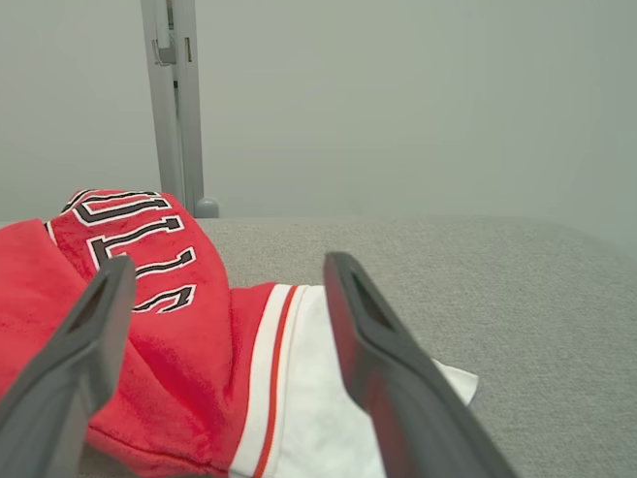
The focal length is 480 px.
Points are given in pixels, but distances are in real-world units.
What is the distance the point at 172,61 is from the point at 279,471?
1.930 ft

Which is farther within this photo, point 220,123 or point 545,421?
point 220,123

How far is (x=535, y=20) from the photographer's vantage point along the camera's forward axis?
2.346ft

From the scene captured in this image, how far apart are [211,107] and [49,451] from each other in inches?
25.88

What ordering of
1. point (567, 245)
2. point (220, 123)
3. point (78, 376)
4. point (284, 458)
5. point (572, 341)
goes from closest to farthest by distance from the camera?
point (78, 376) → point (284, 458) → point (572, 341) → point (567, 245) → point (220, 123)

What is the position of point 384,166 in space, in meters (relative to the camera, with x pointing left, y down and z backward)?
(-0.097, -0.110, -0.762)

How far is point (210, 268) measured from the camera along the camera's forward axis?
25.7 centimetres

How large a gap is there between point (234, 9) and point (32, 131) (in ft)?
1.109

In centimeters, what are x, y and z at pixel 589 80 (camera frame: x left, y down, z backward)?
(-38.4, -22.8, -77.0)

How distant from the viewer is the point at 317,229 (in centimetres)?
44.6

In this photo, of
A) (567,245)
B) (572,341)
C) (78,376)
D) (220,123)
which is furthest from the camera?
(220,123)

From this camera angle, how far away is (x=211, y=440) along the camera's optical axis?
192 mm

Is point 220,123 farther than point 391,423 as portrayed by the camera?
Yes

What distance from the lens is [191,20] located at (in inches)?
24.34

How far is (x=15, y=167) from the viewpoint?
25.19 inches

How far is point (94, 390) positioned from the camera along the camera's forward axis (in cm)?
7.9

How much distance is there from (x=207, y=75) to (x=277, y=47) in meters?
0.105

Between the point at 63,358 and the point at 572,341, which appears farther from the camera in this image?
the point at 572,341

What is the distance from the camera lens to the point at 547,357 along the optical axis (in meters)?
0.324

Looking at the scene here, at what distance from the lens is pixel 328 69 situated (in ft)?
2.240

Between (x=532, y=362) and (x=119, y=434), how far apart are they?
0.802 feet

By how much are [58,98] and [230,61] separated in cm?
25.1

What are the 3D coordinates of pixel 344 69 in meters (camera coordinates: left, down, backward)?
(-0.036, -0.238, -0.688)
